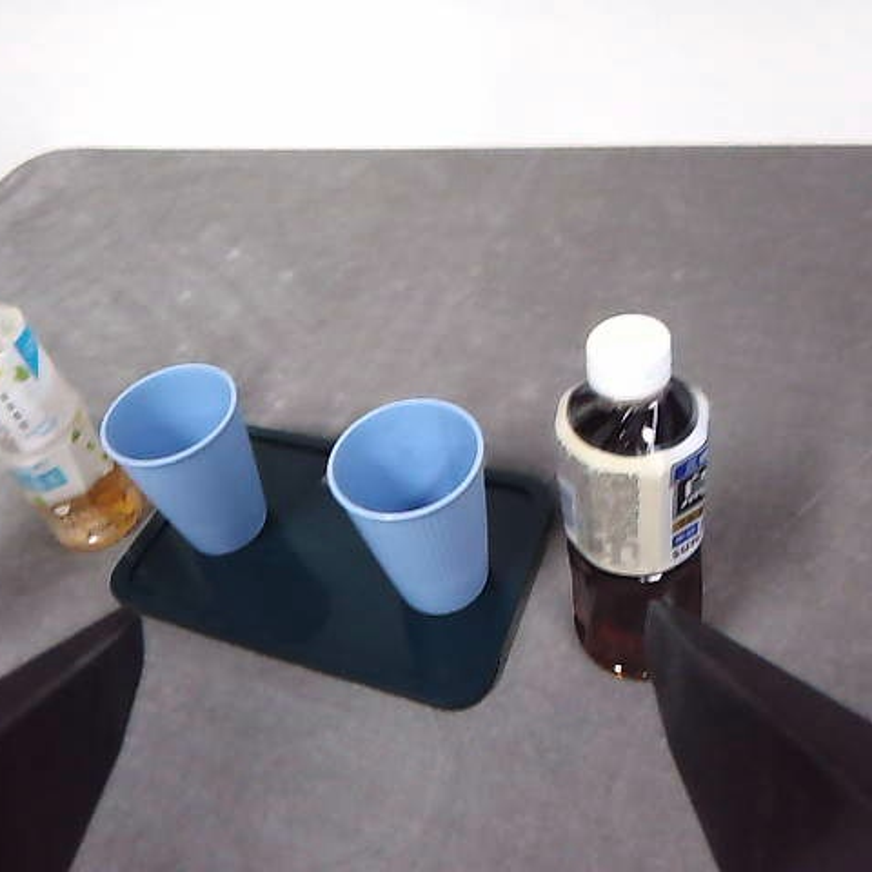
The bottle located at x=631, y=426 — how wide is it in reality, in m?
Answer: Roughly 0.056 metres.
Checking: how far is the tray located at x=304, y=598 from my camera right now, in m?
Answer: Around 0.498 metres.
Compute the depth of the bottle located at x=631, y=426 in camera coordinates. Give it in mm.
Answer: I'd say 314 millimetres.
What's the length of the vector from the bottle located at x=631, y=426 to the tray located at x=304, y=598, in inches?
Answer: About 10.1 inches, straight-line.
